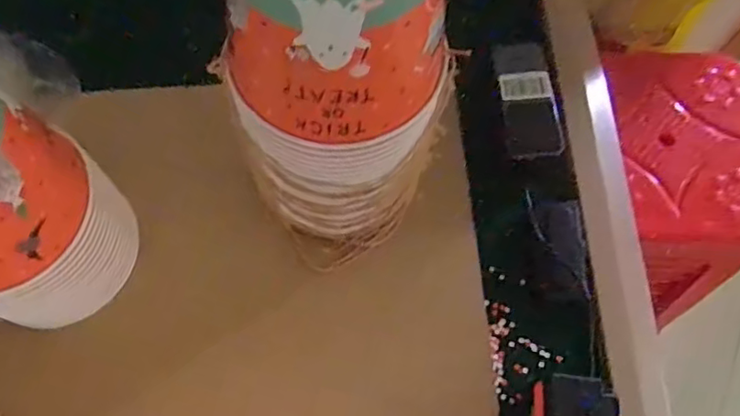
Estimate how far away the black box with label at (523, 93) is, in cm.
60.8
